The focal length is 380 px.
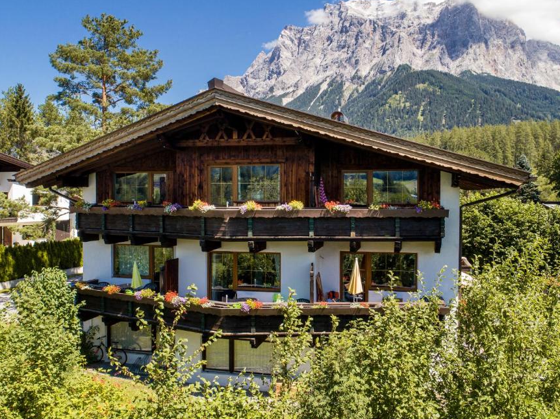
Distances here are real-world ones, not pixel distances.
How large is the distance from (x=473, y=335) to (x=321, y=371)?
2.56 metres

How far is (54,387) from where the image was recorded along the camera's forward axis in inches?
324

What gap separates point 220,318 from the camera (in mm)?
12117

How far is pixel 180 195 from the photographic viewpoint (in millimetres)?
13786

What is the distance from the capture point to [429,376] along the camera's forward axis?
230 inches

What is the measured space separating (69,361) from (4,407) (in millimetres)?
2565

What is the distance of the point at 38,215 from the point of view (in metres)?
41.3

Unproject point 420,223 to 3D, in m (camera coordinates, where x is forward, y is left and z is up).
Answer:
(12.03, -4.51, -0.45)

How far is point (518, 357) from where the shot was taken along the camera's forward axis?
5431 millimetres

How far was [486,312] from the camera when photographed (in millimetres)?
5757

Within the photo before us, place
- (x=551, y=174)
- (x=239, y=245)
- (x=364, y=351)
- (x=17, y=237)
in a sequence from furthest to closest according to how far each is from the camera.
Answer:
(x=551, y=174)
(x=17, y=237)
(x=239, y=245)
(x=364, y=351)

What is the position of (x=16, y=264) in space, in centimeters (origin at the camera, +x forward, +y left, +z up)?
(2652, 1819, -383)

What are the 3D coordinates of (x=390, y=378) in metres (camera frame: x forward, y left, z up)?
(5.48, -1.61, -2.45)

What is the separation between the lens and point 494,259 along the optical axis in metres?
8.12

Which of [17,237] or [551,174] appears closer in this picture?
[17,237]

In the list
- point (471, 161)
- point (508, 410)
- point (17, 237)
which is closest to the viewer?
point (508, 410)

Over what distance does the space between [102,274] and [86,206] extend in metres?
3.03

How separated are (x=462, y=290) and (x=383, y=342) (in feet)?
6.64

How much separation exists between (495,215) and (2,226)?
4133 centimetres

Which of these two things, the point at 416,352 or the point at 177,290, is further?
the point at 177,290

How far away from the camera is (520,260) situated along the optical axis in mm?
6568

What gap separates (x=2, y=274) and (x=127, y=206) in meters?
17.8

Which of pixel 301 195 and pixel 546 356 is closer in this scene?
pixel 546 356
